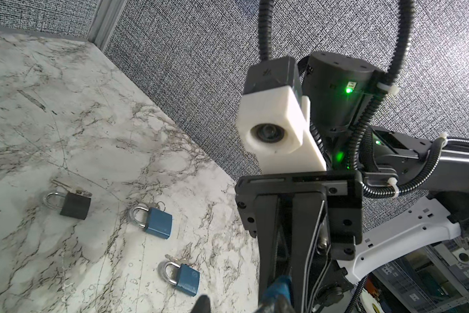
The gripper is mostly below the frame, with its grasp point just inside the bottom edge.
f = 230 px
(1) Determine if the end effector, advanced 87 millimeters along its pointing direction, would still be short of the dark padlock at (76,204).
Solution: Yes
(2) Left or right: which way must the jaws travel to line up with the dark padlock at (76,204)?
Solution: Left
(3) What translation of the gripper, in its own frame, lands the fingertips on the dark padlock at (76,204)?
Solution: 218 millimeters left, 76 millimeters down and 195 millimeters forward
